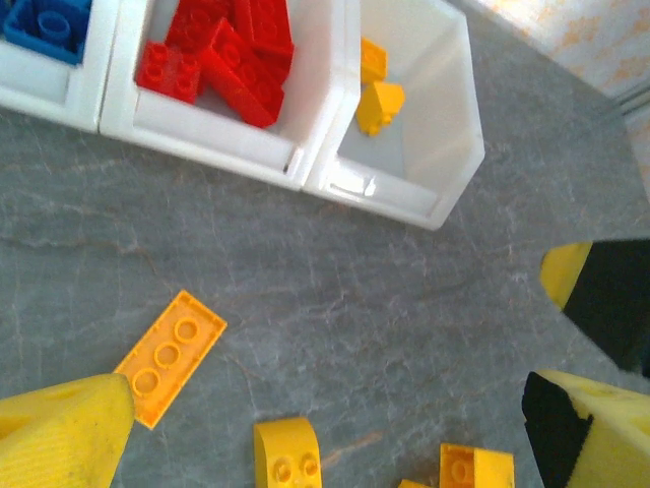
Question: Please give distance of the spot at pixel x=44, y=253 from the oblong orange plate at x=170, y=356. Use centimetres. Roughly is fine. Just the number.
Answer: 8

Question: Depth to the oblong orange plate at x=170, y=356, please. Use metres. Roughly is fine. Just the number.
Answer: 0.21

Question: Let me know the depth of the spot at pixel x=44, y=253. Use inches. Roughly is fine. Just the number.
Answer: 8

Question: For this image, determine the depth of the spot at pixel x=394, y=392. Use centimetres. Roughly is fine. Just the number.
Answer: 28

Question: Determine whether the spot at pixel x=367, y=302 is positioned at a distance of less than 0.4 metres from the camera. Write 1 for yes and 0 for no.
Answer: 1

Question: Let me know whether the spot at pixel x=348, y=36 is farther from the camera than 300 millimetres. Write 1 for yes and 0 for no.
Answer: 0

